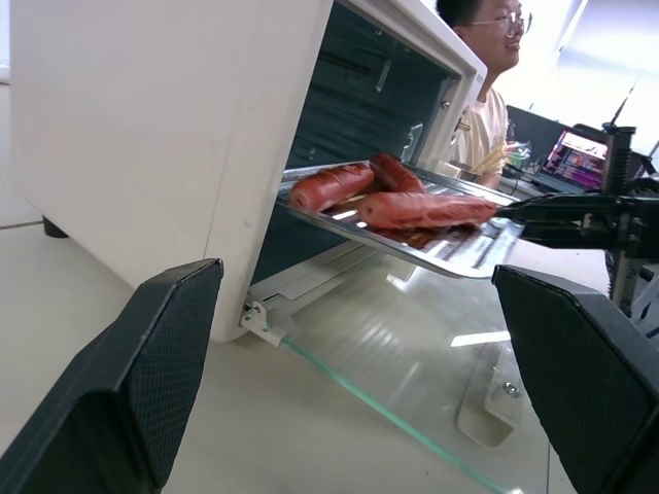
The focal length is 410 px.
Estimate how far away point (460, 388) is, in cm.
25.8
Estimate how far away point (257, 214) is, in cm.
16.9
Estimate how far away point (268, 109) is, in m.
0.15
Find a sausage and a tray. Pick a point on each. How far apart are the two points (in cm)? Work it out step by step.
Sausage: at (316, 192), depth ~ 20.5 cm
Tray: at (456, 251), depth ~ 22.0 cm
Offset across the image ~ 8.1 cm
Depth offset = 22.0 - 20.5 = 1.5 cm
Straight-line distance = sqrt(offset across the image**2 + depth offset**2) = sqrt(8.1**2 + 1.5**2) = 8.2 cm
